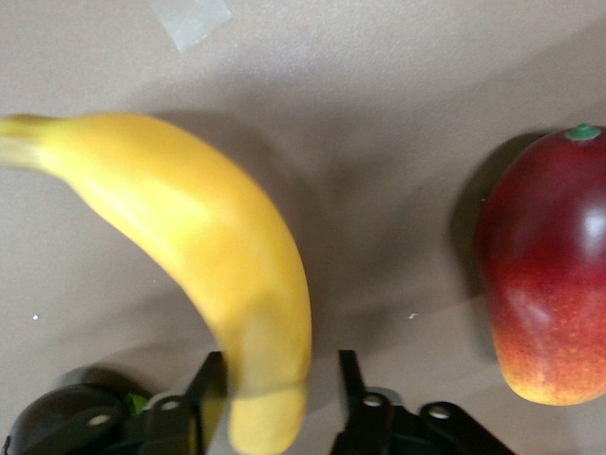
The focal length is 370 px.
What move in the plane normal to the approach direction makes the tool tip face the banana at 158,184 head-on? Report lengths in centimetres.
3 centimeters to the left; 8 centimeters up

